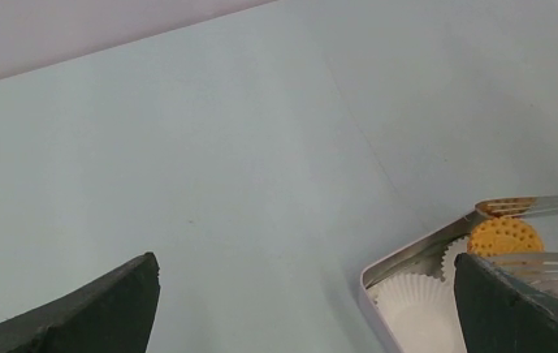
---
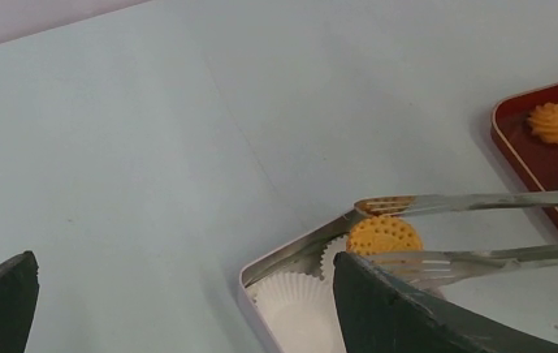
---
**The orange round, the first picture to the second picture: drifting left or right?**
Left

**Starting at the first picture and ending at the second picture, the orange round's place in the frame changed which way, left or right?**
Left

